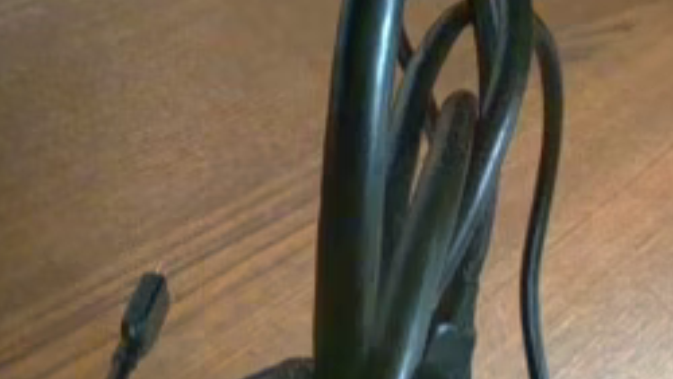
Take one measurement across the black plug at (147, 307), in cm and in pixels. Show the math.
Real size ≈ 3.4 cm
Edge pixels: (131, 358), (158, 276)
Size in pixels = √((158 − 131)² + (358 − 276)²) = 86 px
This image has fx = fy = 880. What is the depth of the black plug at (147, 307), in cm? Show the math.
Distance from the camera = focal length × real size / size in pixels = 880 × 3.4 / 86 = 34.8 cm
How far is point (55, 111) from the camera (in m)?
0.40
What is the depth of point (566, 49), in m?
0.54
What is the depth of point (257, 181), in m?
0.41
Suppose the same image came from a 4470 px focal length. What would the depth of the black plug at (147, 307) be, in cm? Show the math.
Distance from the camera = focal length × real size / size in pixels = 4470 × 3.4 / 86 = 176.7 cm
